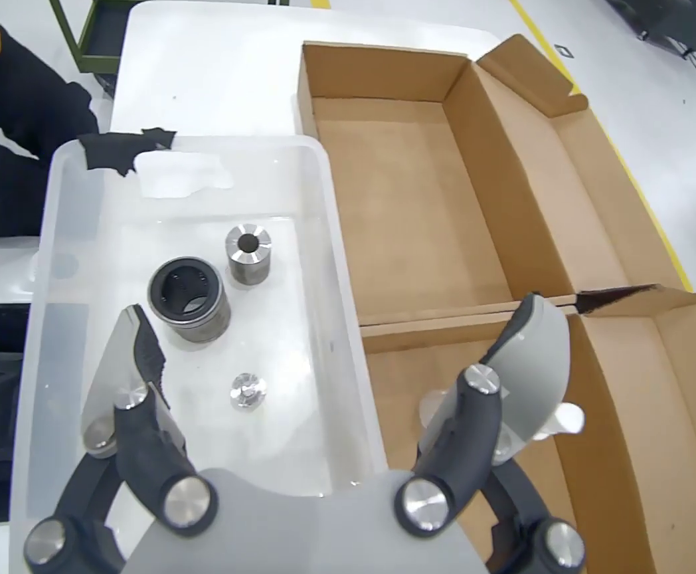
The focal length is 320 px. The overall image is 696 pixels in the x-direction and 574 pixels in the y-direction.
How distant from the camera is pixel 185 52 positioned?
38.2cm

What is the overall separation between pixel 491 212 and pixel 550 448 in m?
0.25

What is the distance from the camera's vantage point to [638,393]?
292 mm

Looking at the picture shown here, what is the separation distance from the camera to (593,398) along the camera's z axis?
0.28 metres

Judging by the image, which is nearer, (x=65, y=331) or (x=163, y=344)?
(x=65, y=331)

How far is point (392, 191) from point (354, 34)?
287 mm

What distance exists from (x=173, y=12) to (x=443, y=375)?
58.4 centimetres

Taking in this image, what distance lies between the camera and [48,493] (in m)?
0.15

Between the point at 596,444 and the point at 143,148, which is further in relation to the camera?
the point at 596,444

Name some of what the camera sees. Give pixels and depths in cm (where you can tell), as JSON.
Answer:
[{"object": "small metal disc", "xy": [248, 390]}, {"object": "steel bushing", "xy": [248, 257], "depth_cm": 25.2}, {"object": "clear bin", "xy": [238, 141]}, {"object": "black-lined bearing", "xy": [188, 299]}]

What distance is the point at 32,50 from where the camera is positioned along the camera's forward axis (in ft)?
3.35

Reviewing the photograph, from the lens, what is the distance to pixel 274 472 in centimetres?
25.0

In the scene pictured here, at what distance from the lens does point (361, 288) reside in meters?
0.32

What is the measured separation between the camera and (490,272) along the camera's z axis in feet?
1.18

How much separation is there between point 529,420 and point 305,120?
14.01 inches

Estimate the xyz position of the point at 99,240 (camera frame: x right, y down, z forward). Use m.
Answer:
(-0.218, -0.041, 0.256)

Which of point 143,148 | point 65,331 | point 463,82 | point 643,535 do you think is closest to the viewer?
point 65,331

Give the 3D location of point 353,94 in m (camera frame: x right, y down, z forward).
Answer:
(0.006, -0.248, 0.402)
